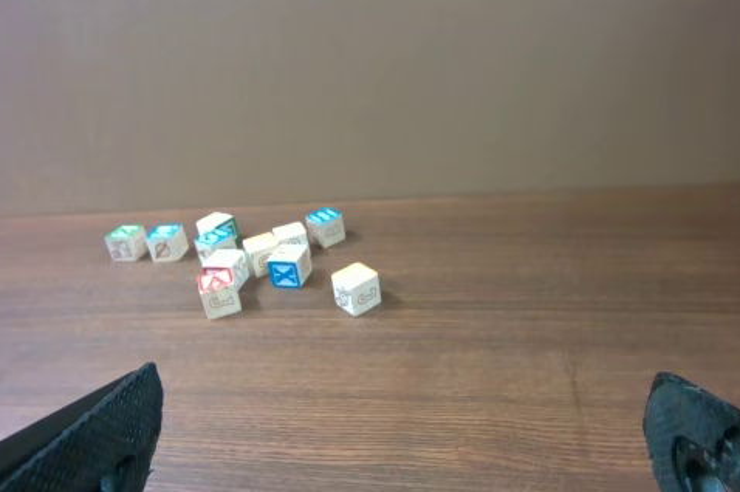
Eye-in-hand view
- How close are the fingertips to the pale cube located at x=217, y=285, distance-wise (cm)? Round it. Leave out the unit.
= 38
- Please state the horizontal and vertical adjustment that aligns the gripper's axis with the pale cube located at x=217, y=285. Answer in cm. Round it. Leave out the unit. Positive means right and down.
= (-16, 17)
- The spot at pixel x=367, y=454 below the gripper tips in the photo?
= yes
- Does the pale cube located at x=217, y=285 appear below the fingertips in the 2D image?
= no
